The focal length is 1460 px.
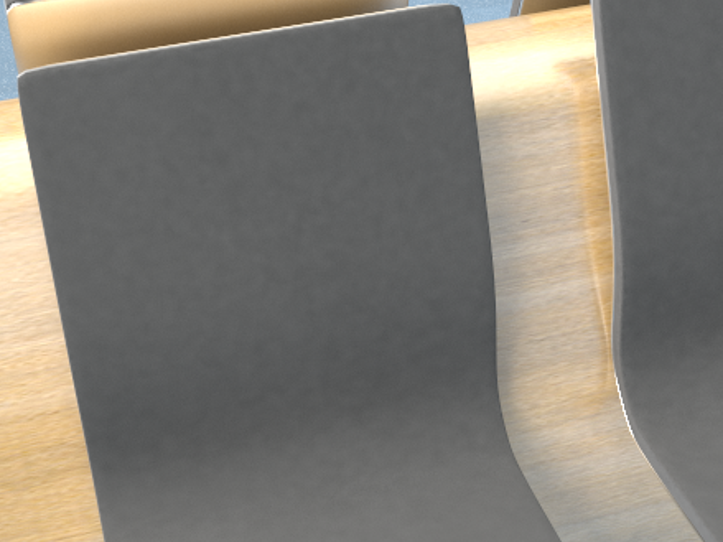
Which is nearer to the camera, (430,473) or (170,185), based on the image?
(170,185)

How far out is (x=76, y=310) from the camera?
1598mm

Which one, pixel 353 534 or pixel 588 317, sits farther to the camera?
pixel 588 317

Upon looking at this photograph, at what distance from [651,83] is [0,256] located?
766 mm

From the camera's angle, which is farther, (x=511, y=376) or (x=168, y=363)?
(x=511, y=376)

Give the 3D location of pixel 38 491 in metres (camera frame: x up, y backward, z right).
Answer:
(-0.26, -1.73, -0.37)

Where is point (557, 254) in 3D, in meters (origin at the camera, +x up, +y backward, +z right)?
(0.02, -1.79, 0.24)

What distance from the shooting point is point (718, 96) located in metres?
1.71

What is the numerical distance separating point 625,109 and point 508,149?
15cm

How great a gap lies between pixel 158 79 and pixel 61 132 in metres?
0.12

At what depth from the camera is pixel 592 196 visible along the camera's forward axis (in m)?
1.78

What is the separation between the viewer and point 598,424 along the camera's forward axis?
1876 mm

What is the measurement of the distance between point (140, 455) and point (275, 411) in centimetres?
16

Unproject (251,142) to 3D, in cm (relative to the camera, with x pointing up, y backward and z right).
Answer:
(14, -159, -12)

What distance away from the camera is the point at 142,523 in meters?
1.70

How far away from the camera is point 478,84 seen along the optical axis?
1.72 meters

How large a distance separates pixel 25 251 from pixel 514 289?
584 millimetres

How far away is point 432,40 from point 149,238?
38 cm

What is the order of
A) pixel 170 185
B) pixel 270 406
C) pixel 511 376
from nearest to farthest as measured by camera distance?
pixel 170 185 → pixel 270 406 → pixel 511 376

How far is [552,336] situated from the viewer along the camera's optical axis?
182cm

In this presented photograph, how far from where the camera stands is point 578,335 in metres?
1.83

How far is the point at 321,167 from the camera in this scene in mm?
1620

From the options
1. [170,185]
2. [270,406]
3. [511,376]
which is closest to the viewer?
[170,185]
